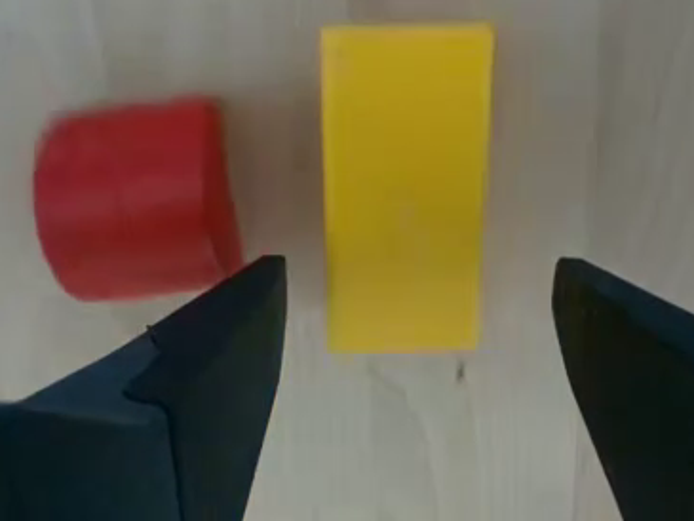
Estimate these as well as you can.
(1) After rotating the image a quarter turn to the left, would the short red rounded block located at (134, 196) sit above or below the yellow block located at (405, 185)?
Solution: below
(2) Picture this frame reflected across its vertical center line. On which side of the yellow block located at (405, 185), left or right, does the short red rounded block located at (134, 196) land?
Solution: right
